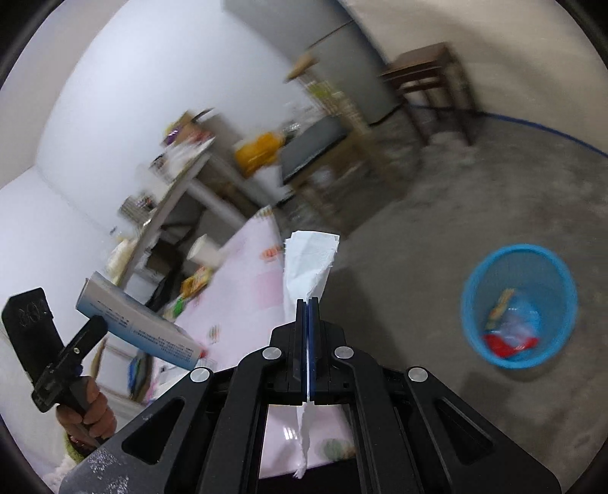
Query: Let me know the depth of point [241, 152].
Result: roughly 161.9 cm
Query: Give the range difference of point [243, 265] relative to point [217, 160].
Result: roughly -71.3 cm
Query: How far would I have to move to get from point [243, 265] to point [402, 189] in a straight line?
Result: roughly 82.0 cm
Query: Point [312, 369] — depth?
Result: roughly 7.5 cm
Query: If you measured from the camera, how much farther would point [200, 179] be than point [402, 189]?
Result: roughly 60.4 cm
